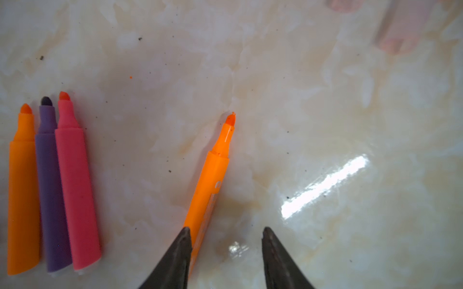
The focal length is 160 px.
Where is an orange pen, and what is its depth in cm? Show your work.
Location: (214, 167)
Edges: (196, 187), (217, 194)
Span in the image = √((217 - 196)² + (194 - 187)²) = 22 px
Actual span ≈ 1.5 cm
Depth = focal length · actual span / span in the image = 160 · 1.5 / 22 = 10.9 cm
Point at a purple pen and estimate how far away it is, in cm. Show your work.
Location: (53, 223)
Edges: (41, 101), (59, 269)
Span in the image = √((59 - 41)² + (269 - 101)²) = 169 px
Actual span ≈ 11.5 cm
Depth = focal length · actual span / span in the image = 160 · 11.5 / 169 = 10.9 cm
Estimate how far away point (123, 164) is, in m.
0.123
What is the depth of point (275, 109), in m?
0.110
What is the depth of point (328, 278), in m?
0.109
